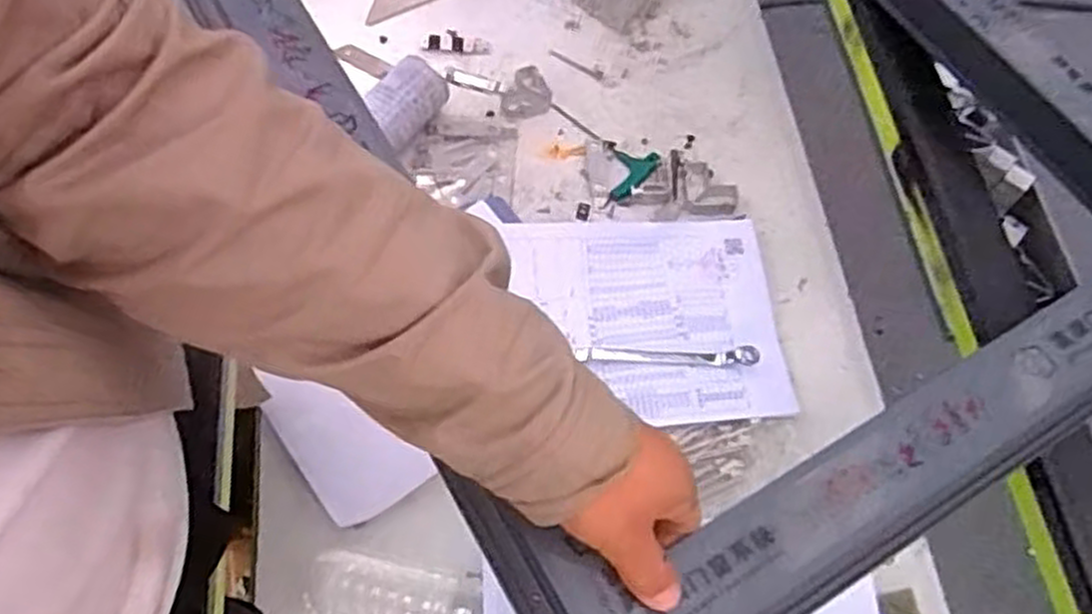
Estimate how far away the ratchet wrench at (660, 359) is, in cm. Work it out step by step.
Edge pixels: (579, 360), (761, 356)
Real span across the view: about 17.5 cm
Span in the image = sqrt((761 - 579)^2 + (360 - 356)^2) = 182 px
Focal length: about 800 px
Depth = focal length * real span / span in the image = 800 * 17.5 / 182 = 76.9 cm
